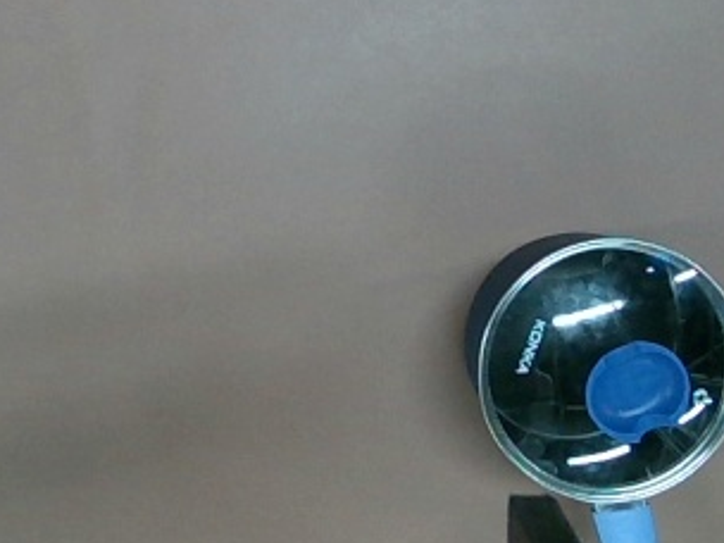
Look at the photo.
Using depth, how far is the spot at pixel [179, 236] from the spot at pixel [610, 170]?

Just about 31.6 cm.

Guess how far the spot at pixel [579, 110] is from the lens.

67.0 cm from the camera.

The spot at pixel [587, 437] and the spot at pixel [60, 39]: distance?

Just about 45.3 cm.

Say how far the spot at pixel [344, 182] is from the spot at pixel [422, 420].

Close to 18.5 cm.

